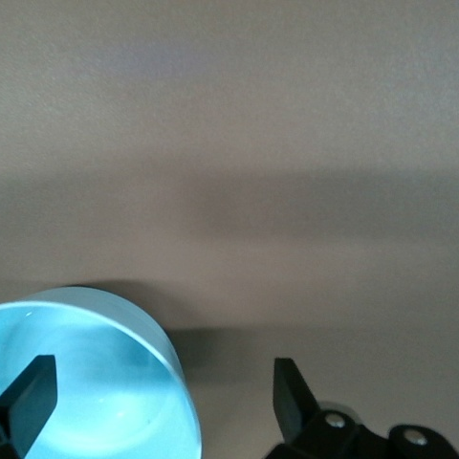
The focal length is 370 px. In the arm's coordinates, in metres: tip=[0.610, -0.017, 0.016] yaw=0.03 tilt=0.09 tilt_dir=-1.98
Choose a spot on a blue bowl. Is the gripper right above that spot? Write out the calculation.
Blue bowl: pixel (125, 406)
Where the gripper would land: (170, 351)
Error right in the image ≈ -0.025 m
Error up in the image ≈ -0.036 m
Image right, in the arm's axes = (cos(yaw), sin(yaw)) = (cos(0.03), sin(0.03)) = (1.000, 0.030)
Image up, in the arm's axes = (-sin(yaw), cos(yaw)) = (-0.030, 1.000)
Move = error right * image right + error up * image up = -0.025 * (1.000, 0.030) + (-0.036) * (-0.030, 1.000) = (-0.024, -0.037) m
Target = tip + move = (0.610, -0.017) + (-0.024, -0.037) = (0.586, -0.054) m
Length of the move = sqrt((-0.024)^2 + (-0.037)^2) = 0.044 m
Lined up (within 0.02 m)? 0.044 >= 0.02, so no
